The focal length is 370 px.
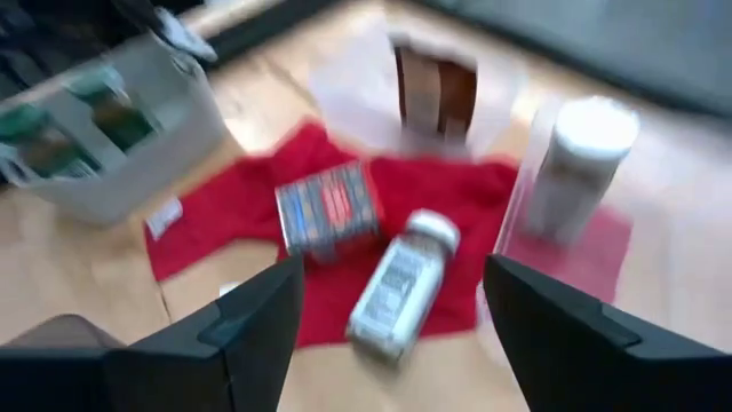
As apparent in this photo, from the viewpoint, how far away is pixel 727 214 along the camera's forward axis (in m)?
0.300

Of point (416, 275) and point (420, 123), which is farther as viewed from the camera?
point (420, 123)

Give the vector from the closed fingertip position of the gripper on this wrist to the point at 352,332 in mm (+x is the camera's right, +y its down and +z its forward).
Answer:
(-19, 66, 138)

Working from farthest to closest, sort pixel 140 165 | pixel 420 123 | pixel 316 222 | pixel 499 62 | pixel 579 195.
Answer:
pixel 499 62
pixel 140 165
pixel 420 123
pixel 316 222
pixel 579 195

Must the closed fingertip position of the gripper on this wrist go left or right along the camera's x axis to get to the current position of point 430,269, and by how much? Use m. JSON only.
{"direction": "right", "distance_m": 0.036}

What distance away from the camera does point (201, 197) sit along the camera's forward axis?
36.6 cm

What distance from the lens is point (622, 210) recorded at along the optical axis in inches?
12.39

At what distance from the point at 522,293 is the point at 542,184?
192 millimetres

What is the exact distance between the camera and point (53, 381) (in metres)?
0.034

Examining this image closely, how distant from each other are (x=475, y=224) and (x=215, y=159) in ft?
0.971

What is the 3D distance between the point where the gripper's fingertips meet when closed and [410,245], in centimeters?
16.7

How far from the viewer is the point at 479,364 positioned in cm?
26.2

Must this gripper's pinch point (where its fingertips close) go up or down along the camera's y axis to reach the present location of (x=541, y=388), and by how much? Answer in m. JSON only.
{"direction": "down", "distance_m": 0.022}

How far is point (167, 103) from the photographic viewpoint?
0.487m

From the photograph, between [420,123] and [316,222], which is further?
[420,123]

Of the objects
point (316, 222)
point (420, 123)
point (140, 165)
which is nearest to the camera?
point (316, 222)

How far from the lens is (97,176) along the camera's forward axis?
0.356 metres

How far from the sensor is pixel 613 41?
0.451 metres

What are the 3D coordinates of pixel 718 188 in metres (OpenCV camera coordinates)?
(0.303, -0.016, 0.315)

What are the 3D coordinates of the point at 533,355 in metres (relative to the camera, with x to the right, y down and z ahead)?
(0.038, 0.034, 0.084)

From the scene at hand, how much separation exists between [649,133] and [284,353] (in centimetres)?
41.7

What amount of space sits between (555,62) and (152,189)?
48.5cm

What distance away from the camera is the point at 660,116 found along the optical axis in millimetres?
369

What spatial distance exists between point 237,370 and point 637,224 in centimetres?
34.7

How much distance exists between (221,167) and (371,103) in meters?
0.187

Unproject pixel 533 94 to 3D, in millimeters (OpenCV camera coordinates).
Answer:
(188, -125, 411)

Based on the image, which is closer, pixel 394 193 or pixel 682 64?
pixel 394 193
